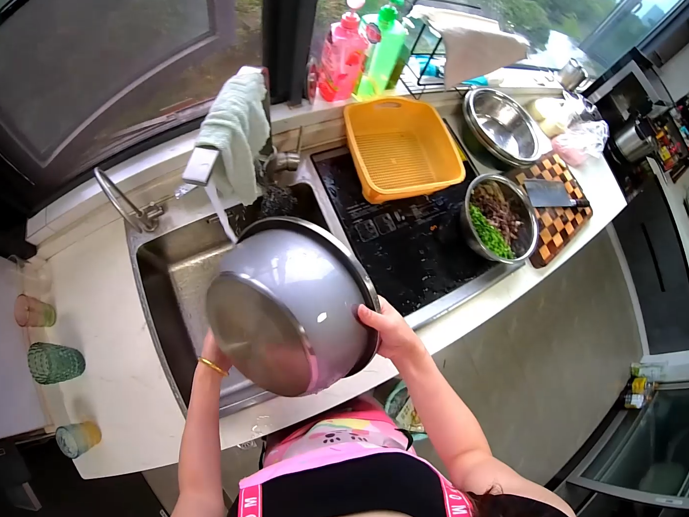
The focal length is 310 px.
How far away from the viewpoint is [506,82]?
0.789 m

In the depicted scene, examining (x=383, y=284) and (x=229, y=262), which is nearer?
(x=229, y=262)

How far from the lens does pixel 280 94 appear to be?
58.5 cm

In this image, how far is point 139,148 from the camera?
51.1 cm

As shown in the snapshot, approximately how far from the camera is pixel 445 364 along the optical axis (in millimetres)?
1340

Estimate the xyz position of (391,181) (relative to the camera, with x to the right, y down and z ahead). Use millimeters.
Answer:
(109, -180, 691)

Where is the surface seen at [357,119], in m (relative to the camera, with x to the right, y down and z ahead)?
(0.029, -0.340, 0.691)

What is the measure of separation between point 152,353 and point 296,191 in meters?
0.488

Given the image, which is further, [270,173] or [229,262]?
[270,173]

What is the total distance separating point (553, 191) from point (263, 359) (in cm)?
91.8

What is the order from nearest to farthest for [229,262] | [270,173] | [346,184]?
[229,262], [270,173], [346,184]

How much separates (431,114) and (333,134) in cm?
24.7

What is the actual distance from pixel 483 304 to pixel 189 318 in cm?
75.0

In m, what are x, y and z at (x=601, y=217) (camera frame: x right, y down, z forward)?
(0.944, -0.146, 0.815)

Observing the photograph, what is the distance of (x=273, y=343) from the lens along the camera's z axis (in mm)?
352

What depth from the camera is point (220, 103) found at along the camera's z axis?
300 mm

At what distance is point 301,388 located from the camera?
0.362 m

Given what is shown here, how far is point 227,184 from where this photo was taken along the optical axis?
38.2cm

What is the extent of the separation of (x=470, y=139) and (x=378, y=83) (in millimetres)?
340

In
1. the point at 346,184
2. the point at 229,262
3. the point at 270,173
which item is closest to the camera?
the point at 229,262

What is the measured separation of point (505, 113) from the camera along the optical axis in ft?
2.450

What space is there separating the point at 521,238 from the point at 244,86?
74.1 centimetres
